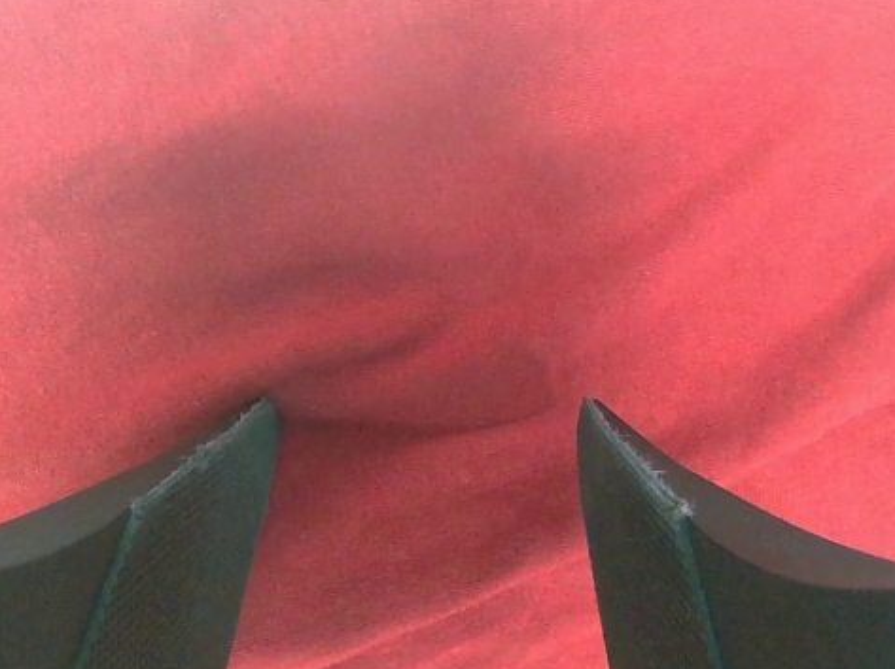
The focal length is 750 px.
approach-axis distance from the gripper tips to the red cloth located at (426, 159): 3 cm.
